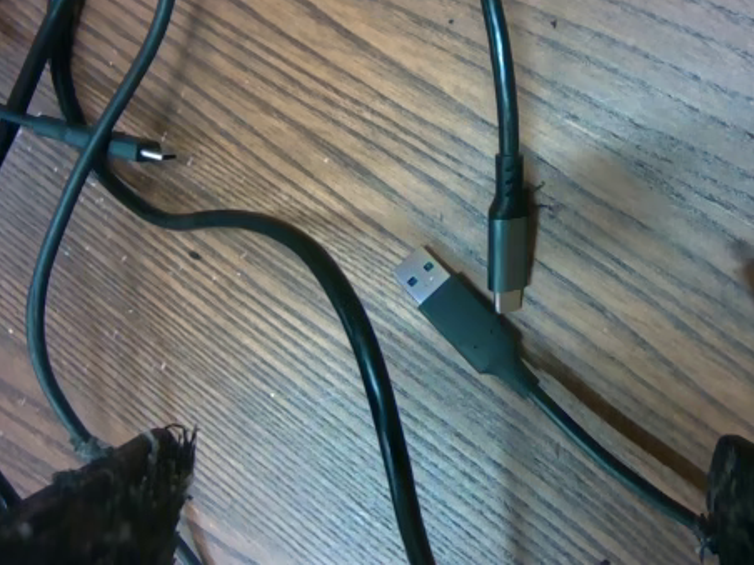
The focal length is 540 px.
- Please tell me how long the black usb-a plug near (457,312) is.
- 50 millimetres
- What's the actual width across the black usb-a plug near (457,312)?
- 15 millimetres
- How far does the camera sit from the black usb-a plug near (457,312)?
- 147 millimetres
